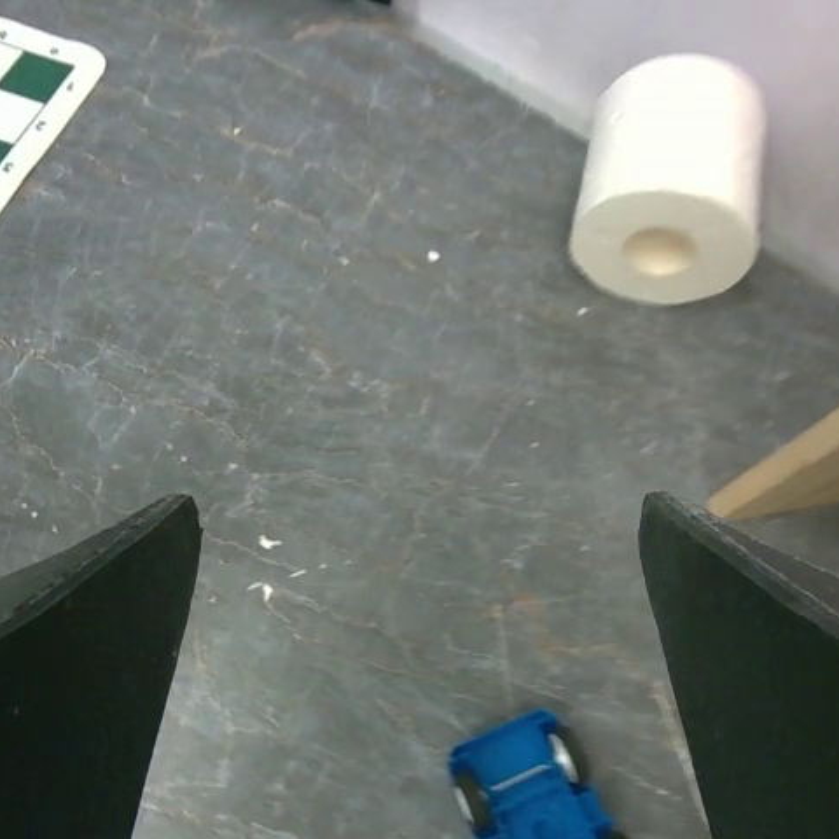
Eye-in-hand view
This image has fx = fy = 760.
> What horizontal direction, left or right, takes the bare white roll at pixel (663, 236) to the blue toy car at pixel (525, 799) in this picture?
left
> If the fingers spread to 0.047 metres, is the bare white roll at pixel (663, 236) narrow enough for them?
Nope
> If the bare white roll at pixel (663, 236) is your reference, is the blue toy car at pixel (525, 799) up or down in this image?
down
